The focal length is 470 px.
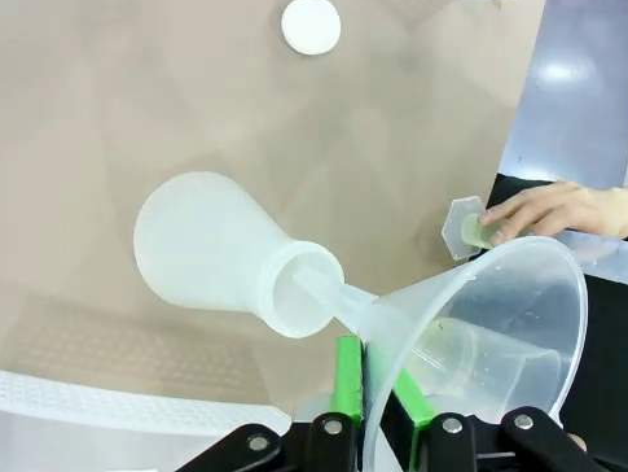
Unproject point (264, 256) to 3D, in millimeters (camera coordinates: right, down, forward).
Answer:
(-24, 9, 223)

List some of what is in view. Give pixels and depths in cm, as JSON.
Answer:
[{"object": "funnel", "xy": [492, 322], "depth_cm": 18.7}]

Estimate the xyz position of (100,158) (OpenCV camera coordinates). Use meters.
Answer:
(-0.155, -0.056, 0.313)

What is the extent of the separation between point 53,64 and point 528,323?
13.08 inches

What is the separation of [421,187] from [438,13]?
0.197m

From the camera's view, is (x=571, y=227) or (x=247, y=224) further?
(x=571, y=227)

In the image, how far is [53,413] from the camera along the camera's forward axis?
251 mm

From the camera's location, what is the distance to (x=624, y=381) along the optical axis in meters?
0.388

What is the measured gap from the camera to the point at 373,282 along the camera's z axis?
0.473 metres

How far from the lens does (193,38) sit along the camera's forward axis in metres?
0.335

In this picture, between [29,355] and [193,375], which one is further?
[193,375]

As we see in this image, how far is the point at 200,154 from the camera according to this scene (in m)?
0.355

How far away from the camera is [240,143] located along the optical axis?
372mm

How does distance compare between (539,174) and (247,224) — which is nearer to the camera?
(247,224)

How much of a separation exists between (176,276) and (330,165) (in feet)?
0.616

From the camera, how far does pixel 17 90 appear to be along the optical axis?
271mm

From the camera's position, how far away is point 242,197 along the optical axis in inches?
12.85

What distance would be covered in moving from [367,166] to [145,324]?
0.813 feet
